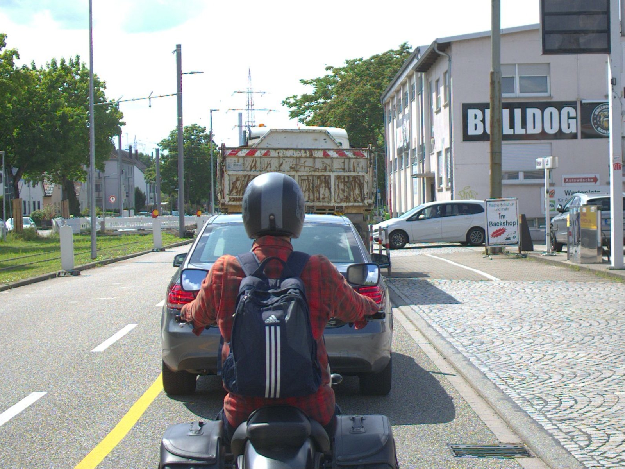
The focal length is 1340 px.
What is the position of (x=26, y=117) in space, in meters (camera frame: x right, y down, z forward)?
(-15.28, -6.23, 71.62)

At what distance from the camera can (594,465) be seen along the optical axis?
7.79 m

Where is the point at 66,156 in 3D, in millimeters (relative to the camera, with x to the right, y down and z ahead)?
(-13783, -4363, 75029)

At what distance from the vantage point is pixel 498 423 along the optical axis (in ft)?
31.9

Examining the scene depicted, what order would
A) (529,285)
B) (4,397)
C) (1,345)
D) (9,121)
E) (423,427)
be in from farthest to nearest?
(9,121), (529,285), (1,345), (4,397), (423,427)

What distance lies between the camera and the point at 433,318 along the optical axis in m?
18.0

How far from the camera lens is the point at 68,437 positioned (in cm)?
899

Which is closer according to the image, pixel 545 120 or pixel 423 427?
pixel 423 427

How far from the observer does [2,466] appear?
8077 millimetres

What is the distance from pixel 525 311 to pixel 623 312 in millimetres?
1545

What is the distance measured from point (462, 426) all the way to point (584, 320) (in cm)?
752

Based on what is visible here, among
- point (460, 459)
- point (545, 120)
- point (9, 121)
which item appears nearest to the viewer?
point (460, 459)

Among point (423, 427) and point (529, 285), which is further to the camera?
point (529, 285)

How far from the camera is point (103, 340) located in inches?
597

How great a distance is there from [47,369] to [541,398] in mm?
4878

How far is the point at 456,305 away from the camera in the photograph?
19.8m

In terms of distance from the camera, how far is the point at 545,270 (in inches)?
1076

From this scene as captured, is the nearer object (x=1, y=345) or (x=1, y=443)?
(x=1, y=443)

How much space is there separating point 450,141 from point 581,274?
98.7ft

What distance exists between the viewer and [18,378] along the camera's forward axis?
12142mm

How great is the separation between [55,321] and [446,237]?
2944cm

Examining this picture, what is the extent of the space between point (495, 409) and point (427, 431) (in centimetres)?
123

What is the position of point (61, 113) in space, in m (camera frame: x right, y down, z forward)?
(-14.01, -6.71, 74.71)
